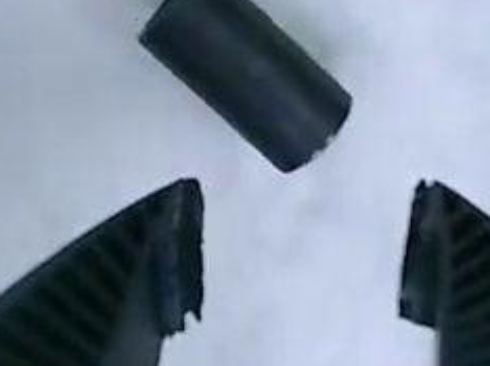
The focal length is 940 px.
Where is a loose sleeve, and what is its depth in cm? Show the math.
Position in the image: (248, 97)
Edges: (212, 108), (284, 31)
Apparent span = √((284 − 212)² + (108 − 31)²) = 105 px
Physical span ≈ 1.8 cm
Depth = focal length × physical span / apparent span = 940 × 1.8 / 105 = 16.1 cm
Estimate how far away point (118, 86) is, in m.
0.166
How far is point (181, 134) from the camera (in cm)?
16.9
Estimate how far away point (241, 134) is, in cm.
16.6
